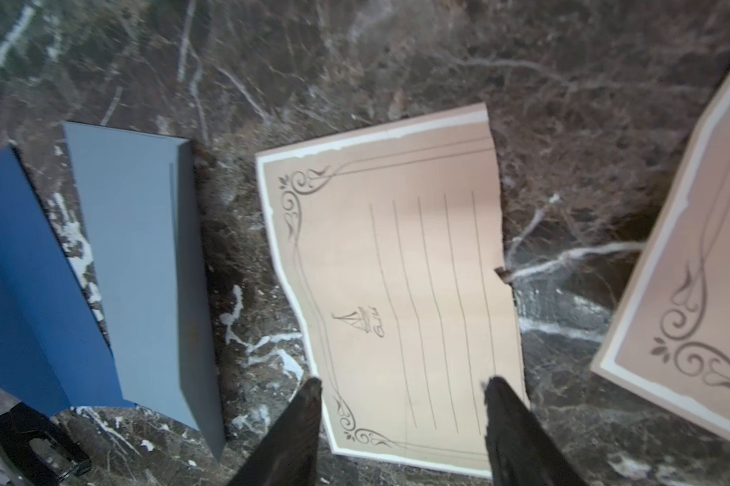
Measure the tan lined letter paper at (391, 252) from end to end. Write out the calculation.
Real span ≈ 18.5 cm
Endpoints: (369, 128), (430, 468)
Apparent span = √((430 − 369)² + (468 − 128)²) = 345 px
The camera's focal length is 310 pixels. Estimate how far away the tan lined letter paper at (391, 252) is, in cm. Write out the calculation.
Distance from the camera = focal length × real span ÷ apparent span = 310 × 18.5 ÷ 345 = 16.6 cm
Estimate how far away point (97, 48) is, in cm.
18.7
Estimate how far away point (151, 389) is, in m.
0.260
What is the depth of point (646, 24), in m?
0.106
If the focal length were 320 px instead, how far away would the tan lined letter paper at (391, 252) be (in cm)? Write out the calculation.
Distance from the camera = focal length × real span ÷ apparent span = 320 × 18.5 ÷ 345 = 17.2 cm
